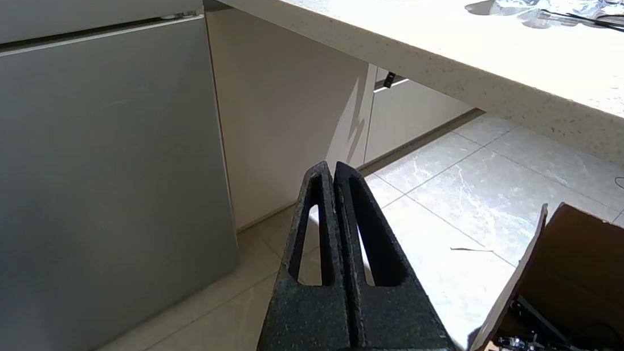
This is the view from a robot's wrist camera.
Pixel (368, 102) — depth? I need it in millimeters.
1335
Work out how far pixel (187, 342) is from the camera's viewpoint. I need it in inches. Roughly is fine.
40
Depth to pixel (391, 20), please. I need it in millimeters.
499
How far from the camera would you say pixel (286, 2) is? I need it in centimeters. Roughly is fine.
55
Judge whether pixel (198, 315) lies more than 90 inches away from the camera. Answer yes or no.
no
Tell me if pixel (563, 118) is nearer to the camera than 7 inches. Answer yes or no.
no
